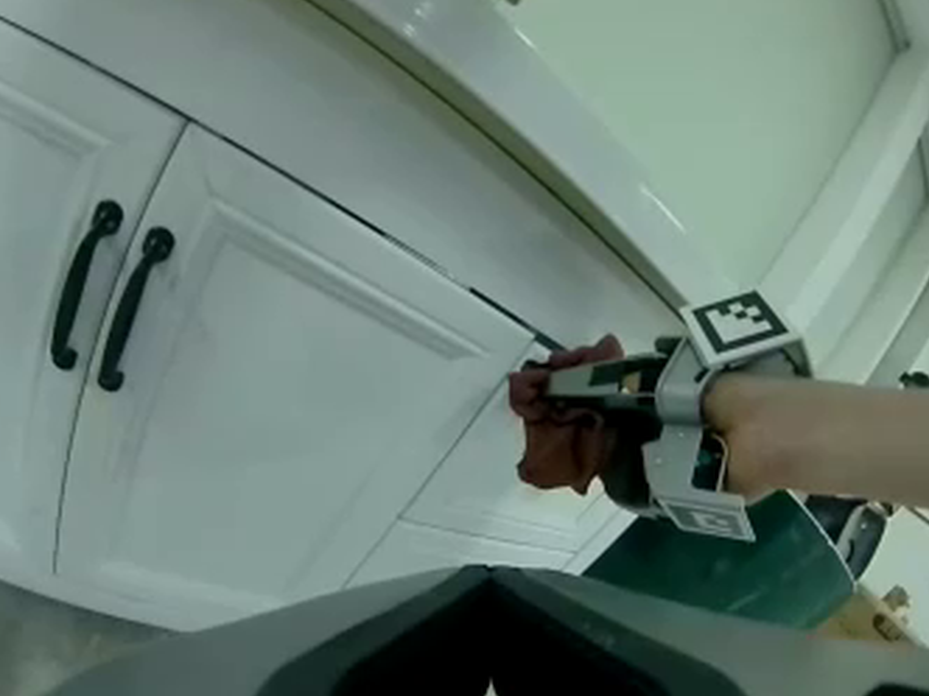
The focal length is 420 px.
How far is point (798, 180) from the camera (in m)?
1.191
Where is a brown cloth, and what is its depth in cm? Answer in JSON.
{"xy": [572, 443], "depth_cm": 31.3}
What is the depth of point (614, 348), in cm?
34.2
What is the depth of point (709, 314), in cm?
27.3
